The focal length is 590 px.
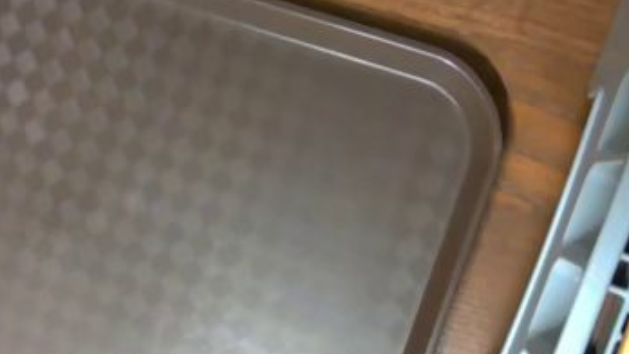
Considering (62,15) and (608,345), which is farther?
(62,15)

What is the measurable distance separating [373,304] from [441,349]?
0.136 ft

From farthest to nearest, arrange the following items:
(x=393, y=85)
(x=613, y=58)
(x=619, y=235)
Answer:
1. (x=393, y=85)
2. (x=613, y=58)
3. (x=619, y=235)

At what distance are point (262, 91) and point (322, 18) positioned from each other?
49 millimetres

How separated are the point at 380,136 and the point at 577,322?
0.475ft

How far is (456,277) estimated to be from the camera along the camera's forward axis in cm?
28.8

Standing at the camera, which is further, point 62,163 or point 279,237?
point 62,163

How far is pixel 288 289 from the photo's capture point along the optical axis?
0.31m

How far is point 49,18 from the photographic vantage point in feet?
1.14

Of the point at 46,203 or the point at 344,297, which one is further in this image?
the point at 46,203

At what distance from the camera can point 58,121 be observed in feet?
1.13

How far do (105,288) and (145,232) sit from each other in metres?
0.04

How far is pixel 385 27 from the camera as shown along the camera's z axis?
0.995 ft

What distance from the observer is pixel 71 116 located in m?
0.34

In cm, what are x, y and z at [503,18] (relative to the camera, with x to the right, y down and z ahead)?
(9.5, -7.9, 28.9)

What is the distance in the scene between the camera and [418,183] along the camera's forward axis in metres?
0.29

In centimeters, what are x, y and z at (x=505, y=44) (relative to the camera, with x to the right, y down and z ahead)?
(9.6, -6.7, 28.9)

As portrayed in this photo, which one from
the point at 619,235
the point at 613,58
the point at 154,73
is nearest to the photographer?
the point at 619,235

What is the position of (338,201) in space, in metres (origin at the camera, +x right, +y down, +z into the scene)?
(0.013, 0.013, 0.305)

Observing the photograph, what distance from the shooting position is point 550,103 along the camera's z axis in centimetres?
28.2

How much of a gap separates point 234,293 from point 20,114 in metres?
0.16

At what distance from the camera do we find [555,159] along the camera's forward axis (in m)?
0.28

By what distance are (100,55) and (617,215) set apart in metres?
0.28
